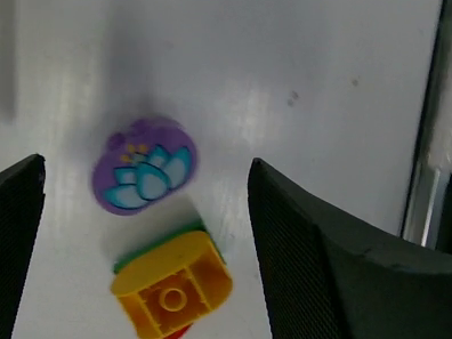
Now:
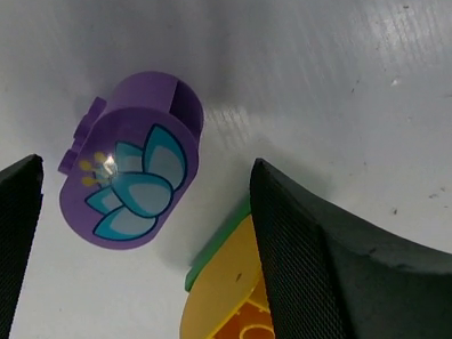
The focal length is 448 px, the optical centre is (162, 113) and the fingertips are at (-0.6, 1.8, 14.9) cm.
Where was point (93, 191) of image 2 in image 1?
[123, 165]
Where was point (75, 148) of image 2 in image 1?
[125, 134]
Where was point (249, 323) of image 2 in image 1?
[174, 286]
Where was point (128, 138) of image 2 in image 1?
[165, 145]
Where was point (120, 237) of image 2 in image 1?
[116, 204]
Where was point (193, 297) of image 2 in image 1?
[126, 271]
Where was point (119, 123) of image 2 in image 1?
[164, 134]
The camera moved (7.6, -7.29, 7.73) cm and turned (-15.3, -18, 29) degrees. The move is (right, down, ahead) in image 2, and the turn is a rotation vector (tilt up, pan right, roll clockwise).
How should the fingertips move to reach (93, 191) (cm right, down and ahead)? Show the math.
Same point in image 1: (123, 165)
Lens distortion: small
Without the rotation = (123, 165) rotated by (15.3, 18, -29) degrees = (261, 25)
Disparity in x = 261 - 93 = 168 px
Pixels from centre = 261 - 162 = 99 px
Depth = (focal length * move right - pixels from centre * move ahead) / disparity = (448 * 7.6 - 99 * 7.73) / 168 = (3404.8 - 765.27) / 168 = 2639.53 / 168 = 15.7 cm
Right of the camera = (x - centre x) * depth / focal length = (93 - 162) * 15.7 / 448 = -2.4 cm
Down from the camera = (y - centre y) * depth / focal length = (191 - 113) * 15.7 / 448 = 2.7 cm
From the fingertips = (right, down, depth) - fingertips = (-2.4, 2.7, 15.7) - (-0.6, 1.8, 14.9) = (-1.8, 0.9, 0.8) cm
Between the fingers? maybe
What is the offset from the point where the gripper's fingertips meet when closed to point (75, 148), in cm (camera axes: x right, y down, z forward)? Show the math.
Same point in image 1: (125, 134)
Lens distortion: small
Without the rotation = (125, 134) rotated by (15.3, 18, -29) degrees = (248, -4)
Disparity in x = 248 - 75 = 173 px
Pixels from centre = 248 - 162 = 86 px
Depth = (focal length * move right - pixels from centre * move ahead) / disparity = (448 * 7.6 - 86 * 7.73) / 173 = (3404.8 - 664.78) / 173 = 2740.02 / 173 = 15.8 cm
Right of the camera = (x - centre x) * depth / focal length = (75 - 162) * 15.8 / 448 = -3.1 cm
Down from the camera = (y - centre y) * depth / focal length = (148 - 113) * 15.8 / 448 = 1.2 cm
From the fingertips = (right, down, depth) - fingertips = (-3.1, 1.2, 15.8) - (-0.6, 1.8, 14.9) = (-2.5, -0.6, 0.9) cm
Between the fingers? maybe
